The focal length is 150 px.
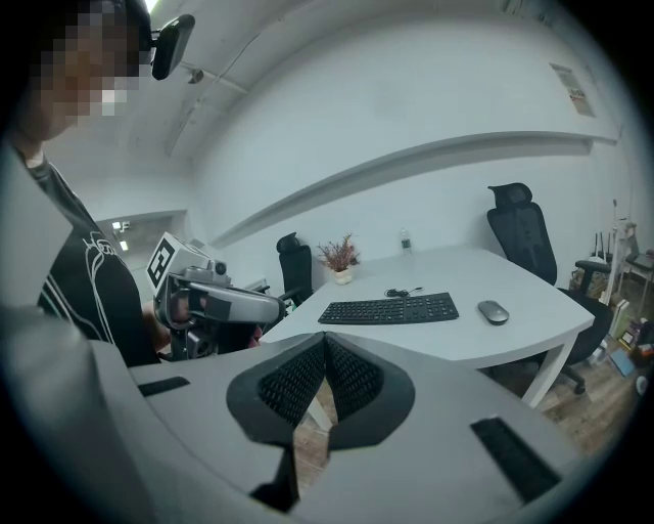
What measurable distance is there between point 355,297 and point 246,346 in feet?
1.831

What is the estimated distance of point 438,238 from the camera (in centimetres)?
100.6

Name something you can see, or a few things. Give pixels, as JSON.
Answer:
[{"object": "wall notice", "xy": [573, 90]}]

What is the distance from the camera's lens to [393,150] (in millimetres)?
862

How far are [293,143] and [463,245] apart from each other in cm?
156.6

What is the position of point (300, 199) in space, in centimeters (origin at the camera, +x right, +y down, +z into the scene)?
(-25.5, -57.9, 141.0)

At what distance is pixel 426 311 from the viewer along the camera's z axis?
395mm

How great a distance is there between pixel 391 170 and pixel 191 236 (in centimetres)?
289.1

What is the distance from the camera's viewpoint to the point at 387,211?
112.0 cm

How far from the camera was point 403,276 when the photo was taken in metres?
0.735

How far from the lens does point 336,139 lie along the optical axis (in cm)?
99.6

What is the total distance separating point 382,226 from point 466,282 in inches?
31.02

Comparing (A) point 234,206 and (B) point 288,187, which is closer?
(B) point 288,187

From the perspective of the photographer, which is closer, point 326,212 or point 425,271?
point 425,271

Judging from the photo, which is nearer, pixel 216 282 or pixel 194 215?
pixel 216 282

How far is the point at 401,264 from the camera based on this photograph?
93.2 centimetres

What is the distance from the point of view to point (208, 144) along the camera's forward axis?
5.361 feet

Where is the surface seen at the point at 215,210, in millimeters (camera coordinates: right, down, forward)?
(-1592, -701, 1859)
